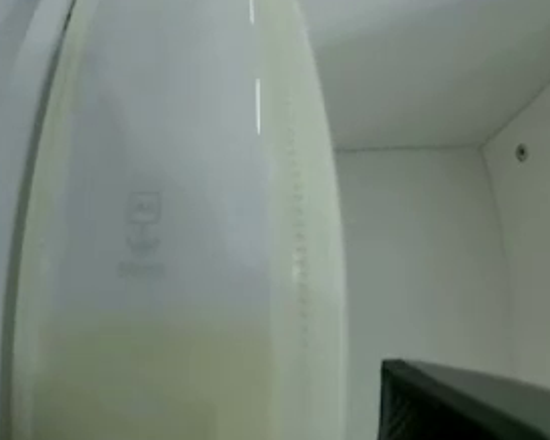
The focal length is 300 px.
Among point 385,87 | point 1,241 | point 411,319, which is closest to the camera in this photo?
point 1,241

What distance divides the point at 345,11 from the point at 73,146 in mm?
153

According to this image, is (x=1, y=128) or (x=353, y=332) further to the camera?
(x=353, y=332)

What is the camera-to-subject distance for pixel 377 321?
0.252 metres

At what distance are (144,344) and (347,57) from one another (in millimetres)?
191

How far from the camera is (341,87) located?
0.684ft

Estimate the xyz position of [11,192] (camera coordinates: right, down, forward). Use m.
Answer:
(-0.064, -0.007, 0.056)

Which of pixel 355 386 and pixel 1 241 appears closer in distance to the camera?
pixel 1 241

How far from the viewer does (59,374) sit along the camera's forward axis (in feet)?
0.176

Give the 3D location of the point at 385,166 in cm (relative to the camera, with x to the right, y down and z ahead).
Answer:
(10.2, -4.8, 28.8)

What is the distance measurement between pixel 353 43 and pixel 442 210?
0.575 feet

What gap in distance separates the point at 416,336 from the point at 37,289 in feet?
0.892

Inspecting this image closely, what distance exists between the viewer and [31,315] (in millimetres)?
54

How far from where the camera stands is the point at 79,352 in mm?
56

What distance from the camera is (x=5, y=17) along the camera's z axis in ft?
0.334

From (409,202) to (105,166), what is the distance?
26.8 centimetres

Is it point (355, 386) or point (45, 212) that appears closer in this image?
point (45, 212)

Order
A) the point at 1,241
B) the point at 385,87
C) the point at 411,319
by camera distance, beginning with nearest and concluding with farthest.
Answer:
the point at 1,241 → the point at 385,87 → the point at 411,319

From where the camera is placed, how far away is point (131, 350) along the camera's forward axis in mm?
59

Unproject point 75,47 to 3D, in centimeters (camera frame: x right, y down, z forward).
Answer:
(-5.8, -5.6, 7.3)

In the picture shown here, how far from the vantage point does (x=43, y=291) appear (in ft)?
0.187

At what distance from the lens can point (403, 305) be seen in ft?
0.841
